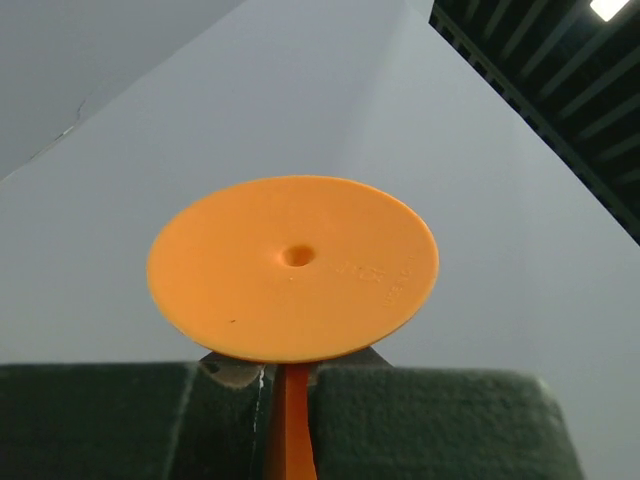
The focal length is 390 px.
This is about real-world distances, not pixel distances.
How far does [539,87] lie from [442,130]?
83.66 inches

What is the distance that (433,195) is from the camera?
0.585 metres

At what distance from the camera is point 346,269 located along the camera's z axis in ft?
0.336

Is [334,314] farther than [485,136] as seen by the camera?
No

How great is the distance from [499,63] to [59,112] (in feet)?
8.137

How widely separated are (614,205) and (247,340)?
273.6 centimetres

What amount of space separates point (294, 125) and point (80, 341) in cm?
48.4

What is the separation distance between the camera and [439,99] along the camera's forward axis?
23.95 inches

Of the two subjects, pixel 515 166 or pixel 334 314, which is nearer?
pixel 334 314

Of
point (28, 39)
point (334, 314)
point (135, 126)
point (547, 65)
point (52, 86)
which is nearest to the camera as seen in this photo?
point (334, 314)

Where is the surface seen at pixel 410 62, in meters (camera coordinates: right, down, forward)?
(0.140, -0.292, 0.624)

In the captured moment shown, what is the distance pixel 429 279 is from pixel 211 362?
5.5 cm

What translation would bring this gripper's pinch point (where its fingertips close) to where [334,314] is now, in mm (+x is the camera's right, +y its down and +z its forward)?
(9, -3, -58)

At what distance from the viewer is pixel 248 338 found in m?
0.086

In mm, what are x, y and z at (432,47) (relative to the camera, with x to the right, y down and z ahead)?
(175, -317, 625)

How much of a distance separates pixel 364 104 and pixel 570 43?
2.004 meters

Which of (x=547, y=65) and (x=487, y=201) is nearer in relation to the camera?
(x=487, y=201)

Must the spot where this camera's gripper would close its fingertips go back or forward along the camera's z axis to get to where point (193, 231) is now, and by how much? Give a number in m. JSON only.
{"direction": "back", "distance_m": 0.035}

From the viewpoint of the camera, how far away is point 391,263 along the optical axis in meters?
0.104

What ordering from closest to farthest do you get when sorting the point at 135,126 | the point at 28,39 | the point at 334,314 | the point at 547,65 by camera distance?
the point at 334,314, the point at 28,39, the point at 135,126, the point at 547,65

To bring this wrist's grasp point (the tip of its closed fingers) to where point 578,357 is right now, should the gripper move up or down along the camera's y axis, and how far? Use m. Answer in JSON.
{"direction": "down", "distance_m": 0.135}

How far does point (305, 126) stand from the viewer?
24.66 inches

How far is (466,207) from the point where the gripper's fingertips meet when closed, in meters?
0.486

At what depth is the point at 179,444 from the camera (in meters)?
0.034

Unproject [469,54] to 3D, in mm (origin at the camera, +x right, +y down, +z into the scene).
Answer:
(920, -1198, 2445)

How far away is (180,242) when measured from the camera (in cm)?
11.1

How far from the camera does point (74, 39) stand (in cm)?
54.3
